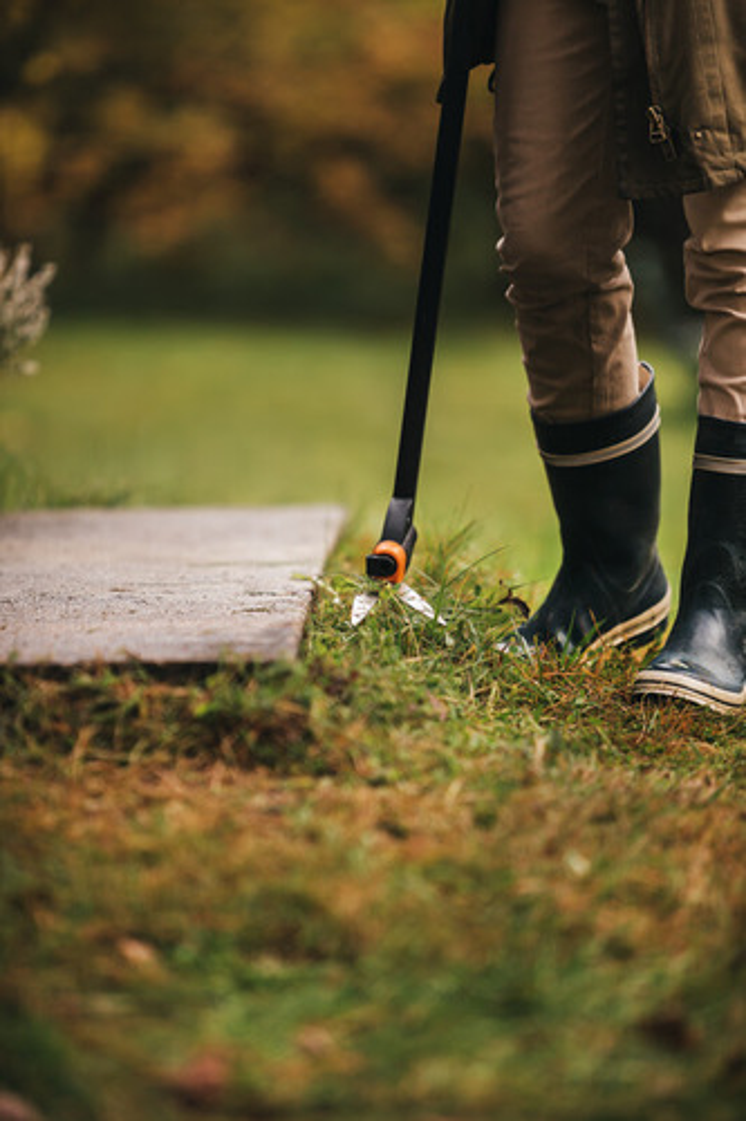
I'd like to know the width of the black rubber boot at column 603, row 532. In cm, please.
I'd put it at 10 centimetres.
Along whichever side is longest, how long is the black rubber boot at column 603, row 532 in cm?
It comes to about 30 centimetres.
